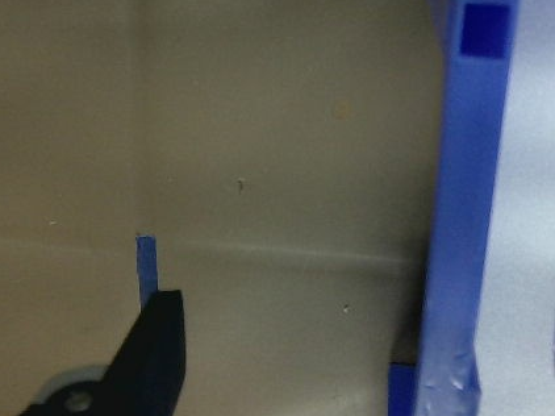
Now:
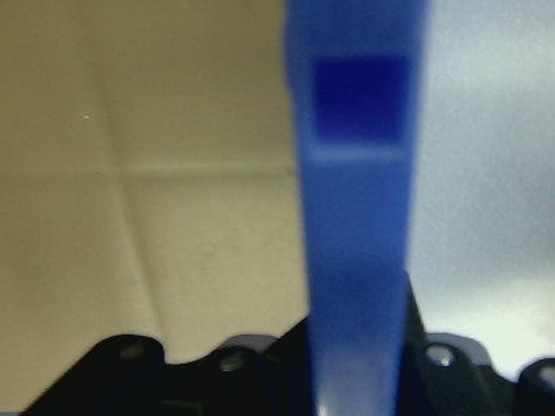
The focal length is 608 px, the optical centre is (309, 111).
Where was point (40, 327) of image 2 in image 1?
out of view
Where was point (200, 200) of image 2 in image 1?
out of view
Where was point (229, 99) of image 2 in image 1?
out of view
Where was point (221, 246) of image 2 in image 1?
out of view
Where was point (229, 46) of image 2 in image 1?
out of view
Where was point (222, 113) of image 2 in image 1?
out of view
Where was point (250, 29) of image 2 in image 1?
out of view
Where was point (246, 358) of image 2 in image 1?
on the gripper
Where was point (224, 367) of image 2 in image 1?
on the gripper
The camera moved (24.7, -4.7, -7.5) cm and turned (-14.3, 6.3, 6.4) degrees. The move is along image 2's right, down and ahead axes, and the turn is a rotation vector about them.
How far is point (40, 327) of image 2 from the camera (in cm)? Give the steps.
Same point in image 1: out of view, so can't triangulate
Estimated depth ~ 42.9 cm
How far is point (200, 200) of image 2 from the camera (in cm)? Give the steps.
Same point in image 1: out of view, so can't triangulate
Estimated depth ~ 37.1 cm
